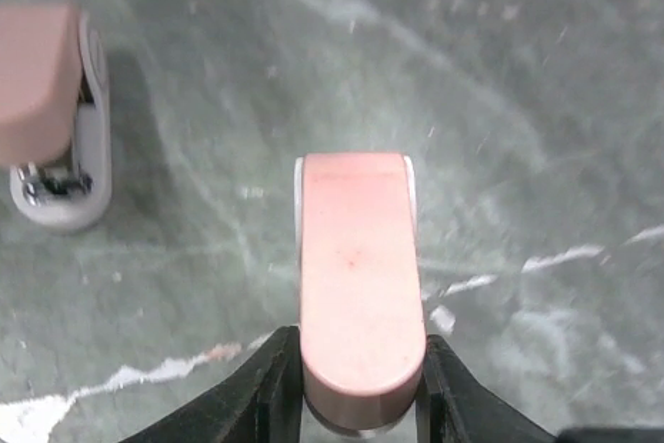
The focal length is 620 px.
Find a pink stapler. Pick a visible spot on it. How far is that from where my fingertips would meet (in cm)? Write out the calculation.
Where the fingertips would meet: pixel (362, 349), depth ≈ 14.9 cm
Pink stapler: pixel (33, 96), depth ≈ 15.2 cm
Forward = object depth − fingertip depth = 15.2 − 14.9 = 0.3 cm
Right of the fingertips ≈ -8.1 cm
Down from the fingertips ≈ -6.2 cm
Straight-line distance = √(forward² + right² + down²) = √(0.3² + (-8.1)² + (-6.2)²) = 10.2 cm
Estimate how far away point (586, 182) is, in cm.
22.5
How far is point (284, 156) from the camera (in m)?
0.209
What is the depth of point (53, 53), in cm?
16.3
